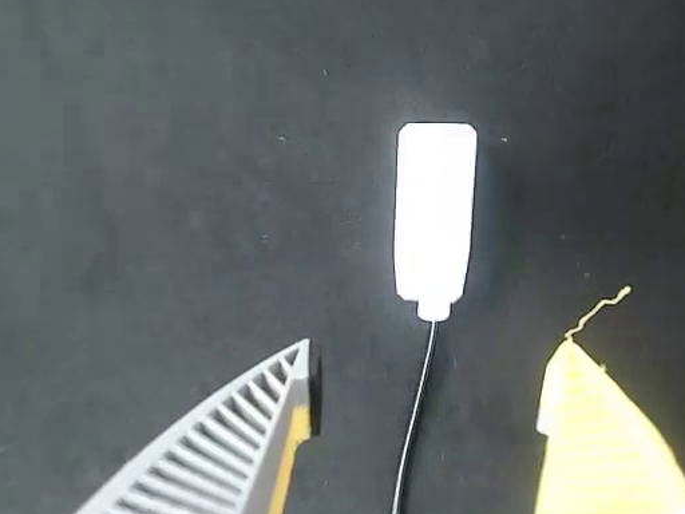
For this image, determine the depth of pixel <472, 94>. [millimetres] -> Roughly 201 mm.
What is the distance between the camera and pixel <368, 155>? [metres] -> Roughly 0.206 m.
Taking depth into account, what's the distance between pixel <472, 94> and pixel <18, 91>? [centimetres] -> Roughly 16.7 cm.
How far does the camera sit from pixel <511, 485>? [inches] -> Roughly 7.7 in.
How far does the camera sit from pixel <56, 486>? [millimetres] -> Roughly 225 mm.
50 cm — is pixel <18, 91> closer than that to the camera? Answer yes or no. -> Yes.
